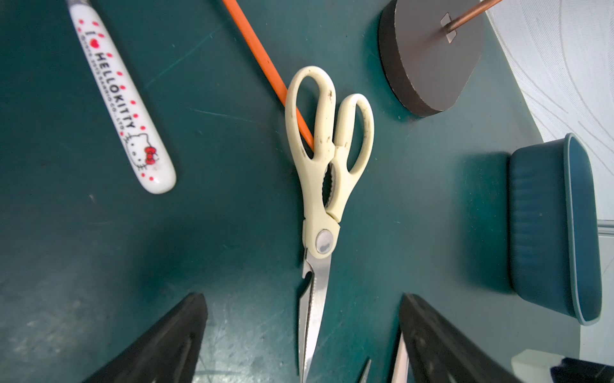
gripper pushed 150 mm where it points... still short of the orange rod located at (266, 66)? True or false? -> False.
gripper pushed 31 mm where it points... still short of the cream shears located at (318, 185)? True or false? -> True.
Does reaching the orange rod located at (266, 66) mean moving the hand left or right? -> Left.
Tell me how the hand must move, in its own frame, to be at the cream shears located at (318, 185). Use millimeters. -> 10 mm to the right, then 24 mm up, then 65 mm forward.
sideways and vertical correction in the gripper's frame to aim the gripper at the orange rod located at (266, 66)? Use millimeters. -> 24 mm to the left, then 90 mm up.
